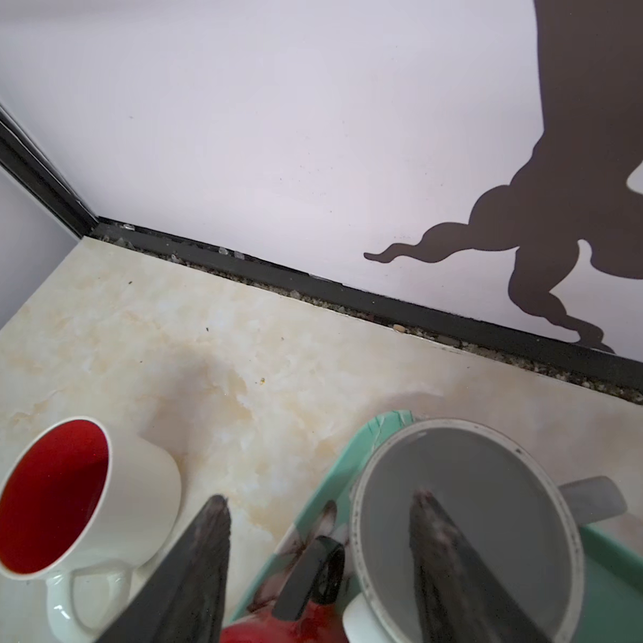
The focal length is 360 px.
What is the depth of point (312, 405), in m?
0.29
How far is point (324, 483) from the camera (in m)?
0.25
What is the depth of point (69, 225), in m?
0.52
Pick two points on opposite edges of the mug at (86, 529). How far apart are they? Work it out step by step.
True span ≈ 10.4 cm
Endpoints: (4, 480), (142, 563)
Apparent span = √((142 − 4)² + (563 − 480)²) = 161 px
